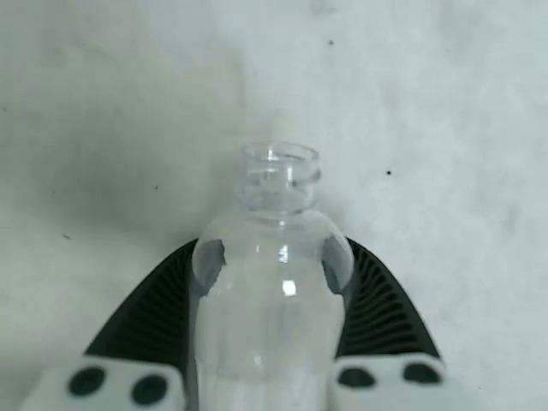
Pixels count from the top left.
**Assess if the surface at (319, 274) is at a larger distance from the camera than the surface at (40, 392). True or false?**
True.

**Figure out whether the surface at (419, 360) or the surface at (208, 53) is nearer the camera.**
The surface at (419, 360).

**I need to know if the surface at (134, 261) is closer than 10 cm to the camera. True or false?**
False.

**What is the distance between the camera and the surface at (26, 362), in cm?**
15.8 cm.

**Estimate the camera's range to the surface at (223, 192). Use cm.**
12.0 cm.

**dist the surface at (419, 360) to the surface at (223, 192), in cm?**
7.1 cm.

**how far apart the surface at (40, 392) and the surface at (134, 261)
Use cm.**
6.6 cm.

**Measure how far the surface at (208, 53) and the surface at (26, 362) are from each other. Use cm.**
14.6 cm.

